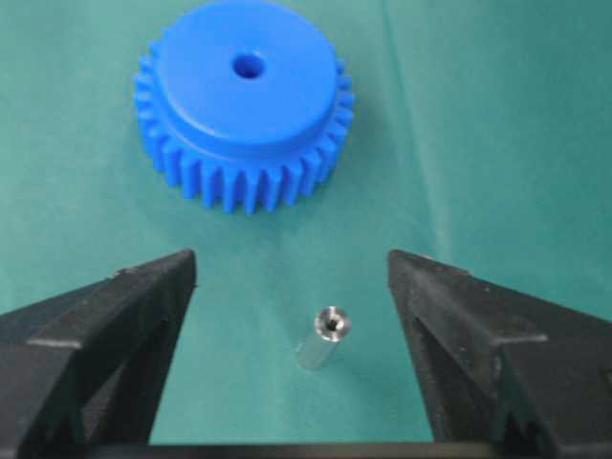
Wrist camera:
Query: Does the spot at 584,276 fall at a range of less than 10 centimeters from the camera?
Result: No.
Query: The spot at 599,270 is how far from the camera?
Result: 26.1 centimeters.
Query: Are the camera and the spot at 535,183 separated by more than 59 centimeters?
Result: No.
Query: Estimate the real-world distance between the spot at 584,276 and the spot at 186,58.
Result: 18.2 centimeters.
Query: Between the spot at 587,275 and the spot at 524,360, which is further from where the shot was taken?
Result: The spot at 587,275.
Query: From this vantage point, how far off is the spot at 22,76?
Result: 26.2 centimeters.
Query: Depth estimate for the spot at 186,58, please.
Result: 22.3 centimeters.
